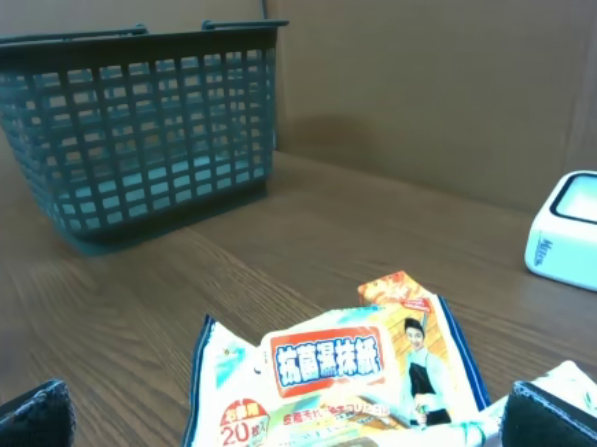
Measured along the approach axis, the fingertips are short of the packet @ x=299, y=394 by 16.1 centimeters.
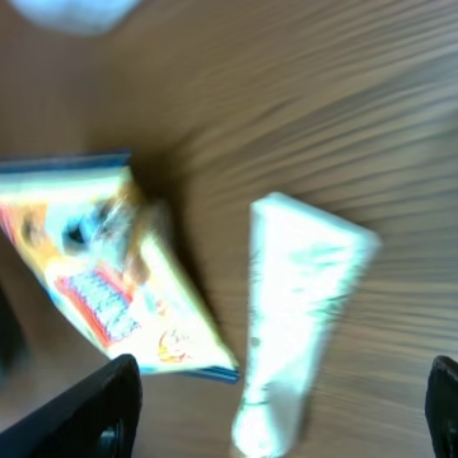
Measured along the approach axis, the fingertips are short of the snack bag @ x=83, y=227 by 17.5 centimeters.
